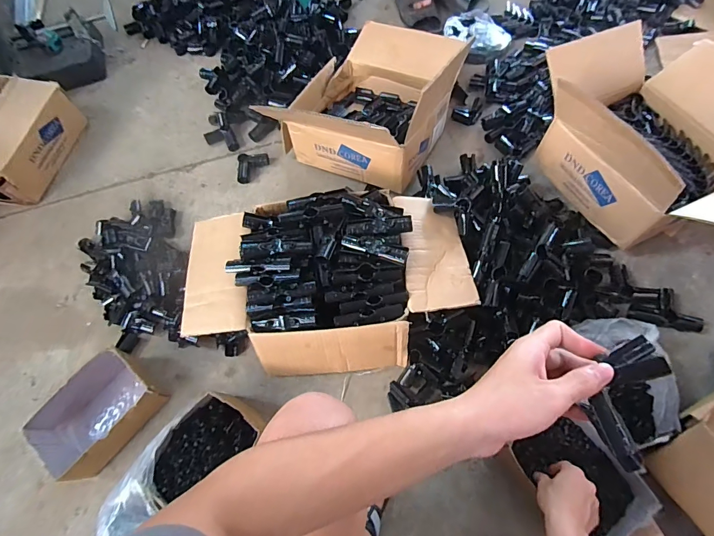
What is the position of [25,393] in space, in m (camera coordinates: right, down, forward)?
(-0.724, 0.275, 0.844)

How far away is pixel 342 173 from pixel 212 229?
0.35 m

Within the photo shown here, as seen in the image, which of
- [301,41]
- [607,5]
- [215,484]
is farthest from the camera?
[607,5]

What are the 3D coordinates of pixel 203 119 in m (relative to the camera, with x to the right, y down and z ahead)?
(-0.449, -0.436, 1.132)

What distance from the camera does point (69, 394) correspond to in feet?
2.58

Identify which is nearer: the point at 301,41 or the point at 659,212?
the point at 659,212

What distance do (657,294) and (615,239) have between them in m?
0.14

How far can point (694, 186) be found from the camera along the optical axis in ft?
2.71

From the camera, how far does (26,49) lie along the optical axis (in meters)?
1.24

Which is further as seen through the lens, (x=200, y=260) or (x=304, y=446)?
(x=200, y=260)

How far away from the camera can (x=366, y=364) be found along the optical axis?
0.81 metres

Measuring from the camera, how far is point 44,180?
1.06 metres

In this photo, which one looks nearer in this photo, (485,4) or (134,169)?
(134,169)

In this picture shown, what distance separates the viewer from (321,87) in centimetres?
104.0

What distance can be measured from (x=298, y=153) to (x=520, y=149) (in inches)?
23.07

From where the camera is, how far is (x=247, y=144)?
109.9 cm

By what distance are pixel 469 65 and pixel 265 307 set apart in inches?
37.41

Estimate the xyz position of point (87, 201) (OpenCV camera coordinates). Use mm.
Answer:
(-722, -177, 1035)

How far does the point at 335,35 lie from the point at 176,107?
0.55 metres

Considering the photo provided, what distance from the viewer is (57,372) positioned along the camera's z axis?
34.20 inches

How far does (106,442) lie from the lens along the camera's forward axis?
28.50 inches

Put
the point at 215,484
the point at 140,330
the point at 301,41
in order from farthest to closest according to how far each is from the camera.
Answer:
1. the point at 301,41
2. the point at 140,330
3. the point at 215,484

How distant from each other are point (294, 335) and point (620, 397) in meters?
0.65
